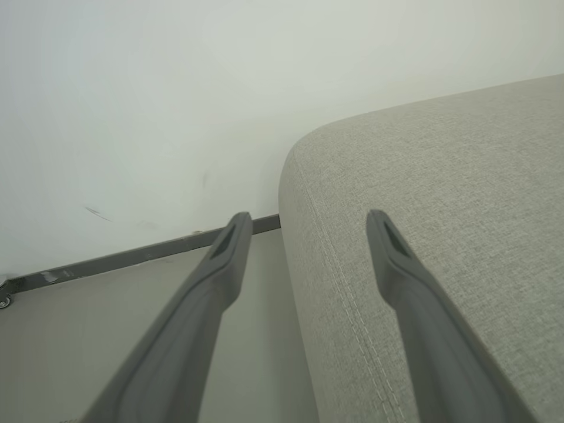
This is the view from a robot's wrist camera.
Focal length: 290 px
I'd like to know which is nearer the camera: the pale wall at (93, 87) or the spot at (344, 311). The spot at (344, 311).
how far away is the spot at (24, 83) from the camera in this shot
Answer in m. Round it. 0.54 m.
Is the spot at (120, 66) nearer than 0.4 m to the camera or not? No.
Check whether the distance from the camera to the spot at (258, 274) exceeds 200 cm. No.
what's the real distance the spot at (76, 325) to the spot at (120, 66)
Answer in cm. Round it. 56 cm.
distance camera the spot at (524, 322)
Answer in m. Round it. 0.14 m.
